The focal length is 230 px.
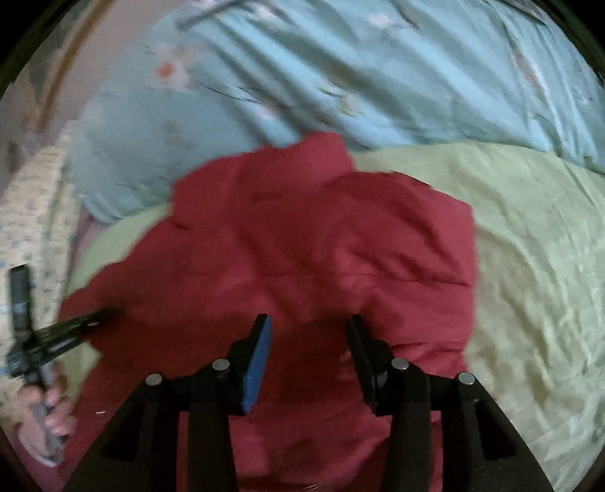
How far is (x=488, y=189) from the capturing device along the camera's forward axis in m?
0.194

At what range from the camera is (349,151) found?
0.296 meters

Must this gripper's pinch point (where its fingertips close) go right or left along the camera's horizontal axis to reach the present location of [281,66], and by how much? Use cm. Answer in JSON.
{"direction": "left", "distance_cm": 3.2}

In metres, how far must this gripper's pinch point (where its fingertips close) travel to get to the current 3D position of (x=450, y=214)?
0.134

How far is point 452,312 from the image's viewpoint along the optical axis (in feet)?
0.416

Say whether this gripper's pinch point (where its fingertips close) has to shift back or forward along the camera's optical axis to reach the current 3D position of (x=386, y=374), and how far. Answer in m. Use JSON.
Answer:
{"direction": "back", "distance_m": 0.059}

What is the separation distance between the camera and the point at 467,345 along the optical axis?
139mm

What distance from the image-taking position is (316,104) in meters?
0.255

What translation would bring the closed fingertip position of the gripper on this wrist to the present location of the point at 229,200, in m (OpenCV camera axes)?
(-0.098, -0.108, 0.147)

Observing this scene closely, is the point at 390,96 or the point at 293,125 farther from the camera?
the point at 293,125

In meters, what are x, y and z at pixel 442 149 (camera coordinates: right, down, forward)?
(0.175, -0.139, 0.238)

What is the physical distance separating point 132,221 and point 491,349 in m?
0.714

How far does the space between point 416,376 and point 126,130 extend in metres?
0.539

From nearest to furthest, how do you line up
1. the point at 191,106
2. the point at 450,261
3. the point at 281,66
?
the point at 450,261, the point at 281,66, the point at 191,106

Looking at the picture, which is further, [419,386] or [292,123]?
[292,123]

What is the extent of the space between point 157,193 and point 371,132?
0.448 m

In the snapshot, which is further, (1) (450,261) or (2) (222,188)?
(2) (222,188)

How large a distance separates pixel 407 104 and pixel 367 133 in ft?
0.231

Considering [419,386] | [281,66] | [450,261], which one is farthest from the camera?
[281,66]

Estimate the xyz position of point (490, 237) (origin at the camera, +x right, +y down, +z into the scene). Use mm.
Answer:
(178, -20, 172)

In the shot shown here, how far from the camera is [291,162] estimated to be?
249mm

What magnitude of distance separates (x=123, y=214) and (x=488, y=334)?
2.610 feet

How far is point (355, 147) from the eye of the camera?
0.290 m

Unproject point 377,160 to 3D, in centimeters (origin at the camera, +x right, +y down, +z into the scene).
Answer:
(9.2, -12.7, 27.4)

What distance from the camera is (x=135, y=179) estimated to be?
402mm

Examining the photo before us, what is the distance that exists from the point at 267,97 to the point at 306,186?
14.9 cm

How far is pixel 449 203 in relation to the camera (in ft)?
0.530
